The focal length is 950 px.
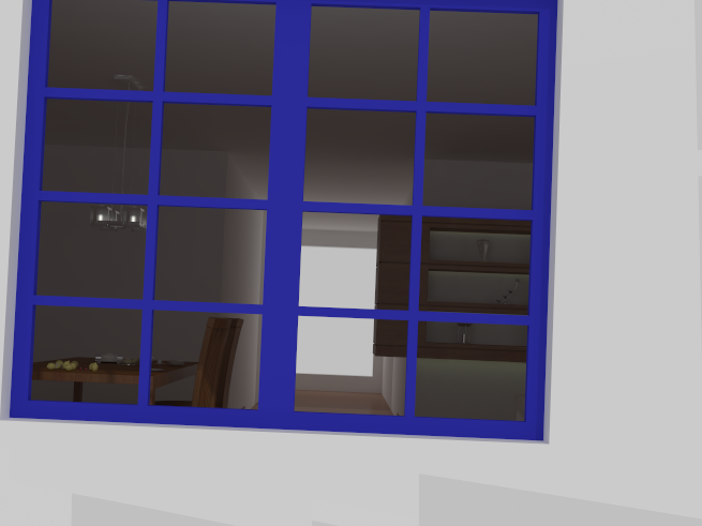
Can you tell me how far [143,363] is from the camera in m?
3.01

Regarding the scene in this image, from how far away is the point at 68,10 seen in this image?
4.55m

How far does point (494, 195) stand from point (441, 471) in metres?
5.52

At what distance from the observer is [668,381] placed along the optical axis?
9.64 feet

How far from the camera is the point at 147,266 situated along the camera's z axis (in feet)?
9.94

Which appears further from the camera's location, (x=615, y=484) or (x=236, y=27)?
(x=236, y=27)

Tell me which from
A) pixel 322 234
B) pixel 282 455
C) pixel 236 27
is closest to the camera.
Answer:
pixel 282 455

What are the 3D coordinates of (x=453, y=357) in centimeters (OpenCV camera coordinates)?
(84, 77, 775)

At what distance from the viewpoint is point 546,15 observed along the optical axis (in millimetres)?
3094

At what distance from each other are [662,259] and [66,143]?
6238mm

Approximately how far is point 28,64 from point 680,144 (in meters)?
2.08

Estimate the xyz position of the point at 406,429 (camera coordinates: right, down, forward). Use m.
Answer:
(0.18, 0.53, 3.01)

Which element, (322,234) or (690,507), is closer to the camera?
(690,507)

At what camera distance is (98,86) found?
6041 mm

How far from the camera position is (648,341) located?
9.66 feet

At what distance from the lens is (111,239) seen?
8163 mm

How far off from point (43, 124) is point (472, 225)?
5159 millimetres

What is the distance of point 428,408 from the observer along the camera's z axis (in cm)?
809

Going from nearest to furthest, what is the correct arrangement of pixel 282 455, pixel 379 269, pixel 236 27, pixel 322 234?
pixel 282 455 → pixel 236 27 → pixel 379 269 → pixel 322 234

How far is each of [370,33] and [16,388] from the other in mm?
2604

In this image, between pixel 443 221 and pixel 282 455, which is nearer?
pixel 282 455

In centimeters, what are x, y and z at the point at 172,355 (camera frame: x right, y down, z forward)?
(-153, 79, 810)

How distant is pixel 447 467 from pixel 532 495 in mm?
272
